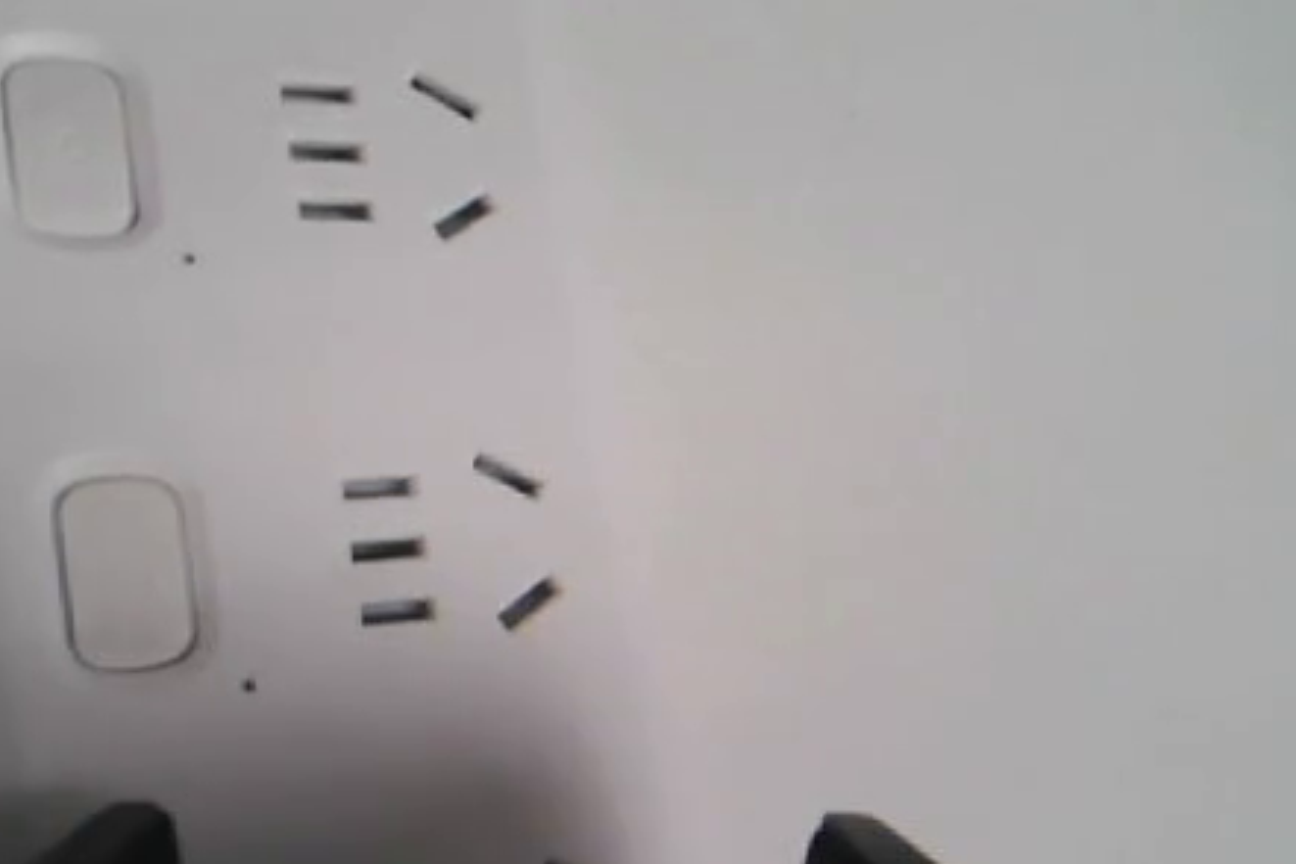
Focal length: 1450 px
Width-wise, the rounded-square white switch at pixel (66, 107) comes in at 1.1 cm.
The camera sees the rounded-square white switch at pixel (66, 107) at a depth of 13.1 cm.
